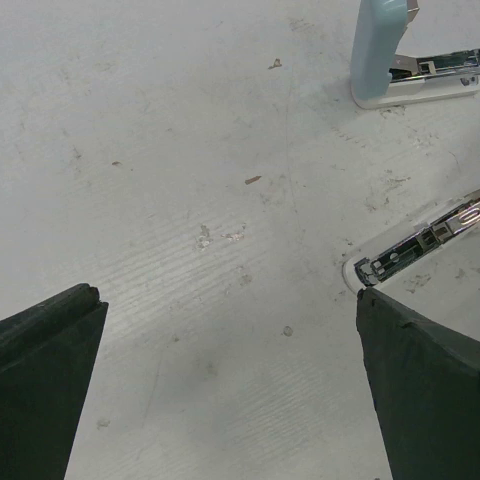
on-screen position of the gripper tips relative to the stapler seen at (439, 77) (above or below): below
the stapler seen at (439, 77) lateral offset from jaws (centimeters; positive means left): -14.7
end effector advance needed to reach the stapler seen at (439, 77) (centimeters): 21.3
